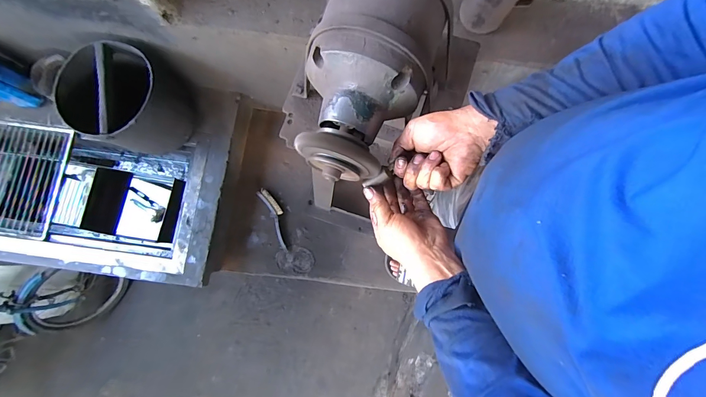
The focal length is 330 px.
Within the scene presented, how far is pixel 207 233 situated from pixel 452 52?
1.014 metres

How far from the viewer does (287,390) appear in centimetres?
200.2

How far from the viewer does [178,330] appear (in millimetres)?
2055

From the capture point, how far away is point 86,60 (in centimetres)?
99.3

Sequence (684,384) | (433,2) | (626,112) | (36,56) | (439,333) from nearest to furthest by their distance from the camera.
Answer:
1. (684,384)
2. (626,112)
3. (439,333)
4. (433,2)
5. (36,56)

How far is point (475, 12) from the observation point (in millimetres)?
800

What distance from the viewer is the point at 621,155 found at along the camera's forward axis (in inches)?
8.66

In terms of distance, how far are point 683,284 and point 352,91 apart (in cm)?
33.4

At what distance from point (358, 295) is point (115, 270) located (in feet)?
4.281

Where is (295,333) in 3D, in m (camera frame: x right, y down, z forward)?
(-0.353, 0.827, 2.011)

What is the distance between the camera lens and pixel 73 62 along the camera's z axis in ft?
3.210

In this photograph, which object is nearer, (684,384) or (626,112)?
(684,384)

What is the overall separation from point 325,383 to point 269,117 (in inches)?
62.91

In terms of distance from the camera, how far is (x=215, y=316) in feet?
6.553

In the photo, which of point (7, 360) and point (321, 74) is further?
point (7, 360)

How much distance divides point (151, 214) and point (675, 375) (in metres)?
1.593

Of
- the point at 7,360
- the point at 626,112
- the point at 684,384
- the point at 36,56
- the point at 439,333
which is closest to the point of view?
the point at 684,384

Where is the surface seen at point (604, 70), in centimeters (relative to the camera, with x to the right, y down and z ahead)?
(24.0, -12.2, 31.4)

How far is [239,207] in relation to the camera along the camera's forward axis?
1.356m

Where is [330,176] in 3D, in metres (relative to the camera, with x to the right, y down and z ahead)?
(-0.028, -0.028, 0.418)

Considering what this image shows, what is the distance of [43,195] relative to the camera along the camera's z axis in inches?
53.26

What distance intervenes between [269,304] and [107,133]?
138.1cm

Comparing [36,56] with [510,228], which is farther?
[36,56]
